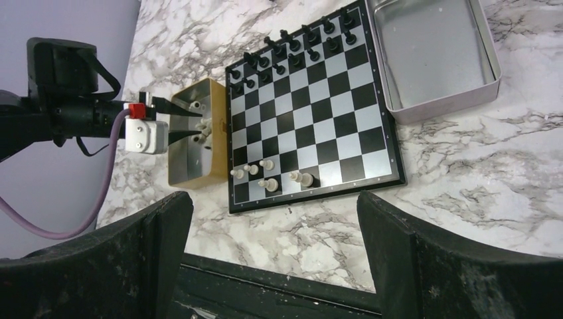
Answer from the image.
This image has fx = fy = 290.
<question>How much further away from here is the spot at pixel (236, 68) than the spot at pixel (66, 293)?</question>
<answer>~19 in</answer>
<question>Depth comparison between the spot at pixel (56, 164) and the spot at pixel (111, 135): which is farther?</question>
<answer>The spot at pixel (56, 164)</answer>
<question>Could you check if the spot at pixel (532, 209) is closer to the camera than 6 in?</question>
<answer>No</answer>
<question>Tell me the distance from the camera to the spot at pixel (475, 212).</question>
<answer>~12 in</answer>
<question>So how far is the spot at pixel (467, 161) from the spot at pixel (56, 164)?</question>
<answer>~34 in</answer>
<question>What is the Euclidean distance between the spot at pixel (66, 293) and the spot at pixel (236, 68)?</question>
<answer>~20 in</answer>
<question>How far is the spot at pixel (111, 135) to the spot at pixel (532, 209)?</question>
<answer>~20 in</answer>
